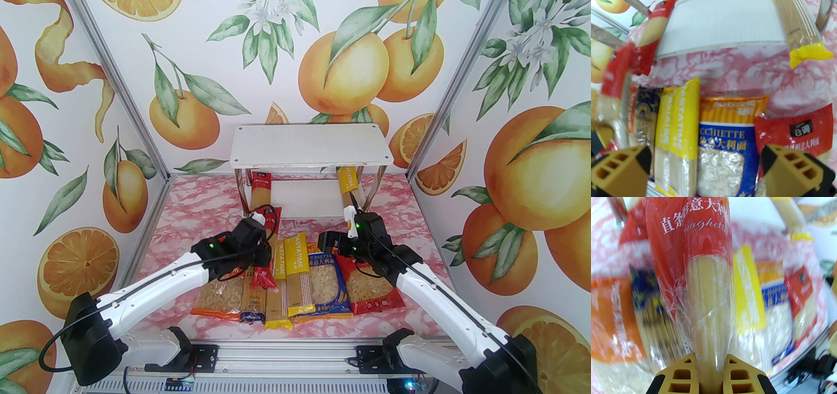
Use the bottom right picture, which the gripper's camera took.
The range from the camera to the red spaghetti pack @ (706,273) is 5.7 cm.
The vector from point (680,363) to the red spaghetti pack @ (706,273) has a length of 5.6 cm.
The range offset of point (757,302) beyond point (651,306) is 3.5 cm.
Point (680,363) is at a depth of 7.1 cm.
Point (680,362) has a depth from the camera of 7.2 cm.
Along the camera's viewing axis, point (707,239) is 5.8 cm out.
